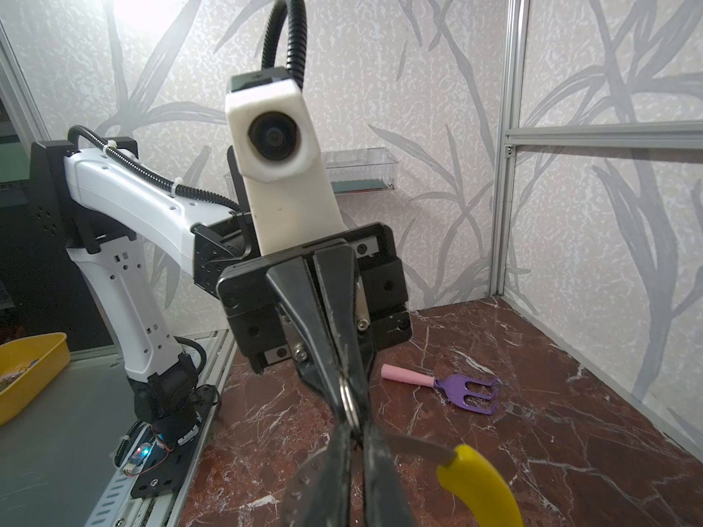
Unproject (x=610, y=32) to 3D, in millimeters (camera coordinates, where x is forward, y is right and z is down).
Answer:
(478, 417, -348)

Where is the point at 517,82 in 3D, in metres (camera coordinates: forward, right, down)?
(0.678, 0.379, -0.387)

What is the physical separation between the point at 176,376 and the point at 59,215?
0.261 meters

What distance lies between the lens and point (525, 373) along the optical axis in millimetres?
562

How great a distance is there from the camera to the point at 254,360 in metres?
0.178

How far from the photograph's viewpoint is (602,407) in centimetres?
48.0

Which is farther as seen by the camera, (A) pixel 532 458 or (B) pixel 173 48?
(B) pixel 173 48

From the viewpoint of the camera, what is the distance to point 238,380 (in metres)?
0.634

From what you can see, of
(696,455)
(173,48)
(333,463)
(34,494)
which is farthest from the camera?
(173,48)

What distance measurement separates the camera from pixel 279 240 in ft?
0.563

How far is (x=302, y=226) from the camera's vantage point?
6.72 inches

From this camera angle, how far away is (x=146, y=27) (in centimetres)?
58.8

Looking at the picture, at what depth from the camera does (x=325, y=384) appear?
0.333 feet

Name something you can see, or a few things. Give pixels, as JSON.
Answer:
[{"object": "keyring", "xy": [474, 479]}]

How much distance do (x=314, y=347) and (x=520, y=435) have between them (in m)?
0.493

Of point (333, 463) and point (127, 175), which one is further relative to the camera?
point (127, 175)

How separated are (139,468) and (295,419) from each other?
0.247m

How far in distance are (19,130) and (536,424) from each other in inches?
42.76
